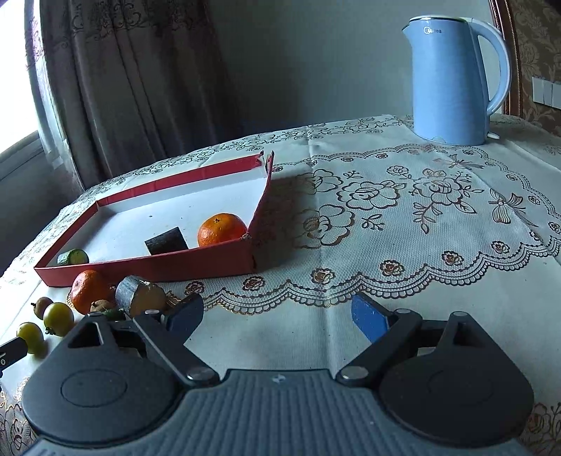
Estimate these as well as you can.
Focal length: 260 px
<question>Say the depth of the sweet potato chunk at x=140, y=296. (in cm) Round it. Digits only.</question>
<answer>17</answer>
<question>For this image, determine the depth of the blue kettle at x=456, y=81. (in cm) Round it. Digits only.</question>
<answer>29</answer>
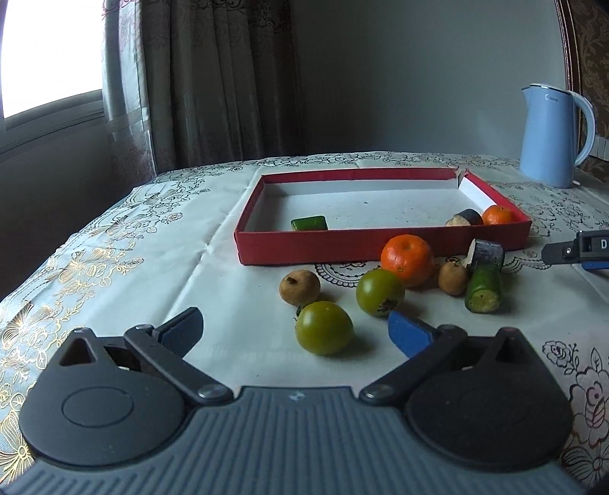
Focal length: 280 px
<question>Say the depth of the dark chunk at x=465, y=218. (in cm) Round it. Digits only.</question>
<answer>24</answer>
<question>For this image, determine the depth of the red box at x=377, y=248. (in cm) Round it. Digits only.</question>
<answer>24</answer>
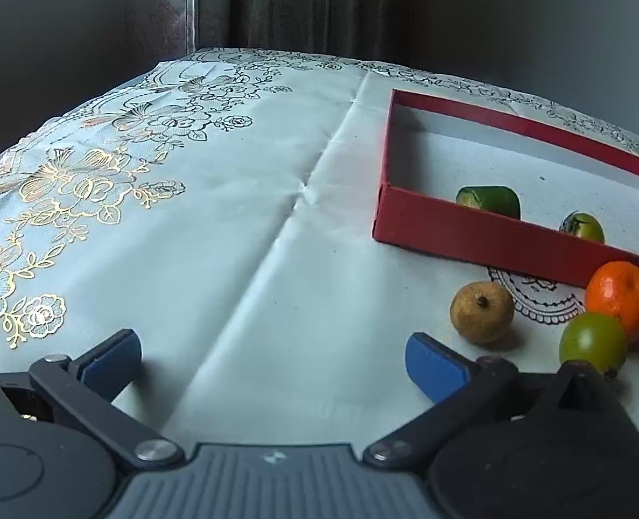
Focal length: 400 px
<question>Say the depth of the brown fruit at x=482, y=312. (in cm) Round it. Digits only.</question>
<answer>16</answer>
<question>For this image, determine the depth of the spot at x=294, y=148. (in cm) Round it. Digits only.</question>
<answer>30</answer>
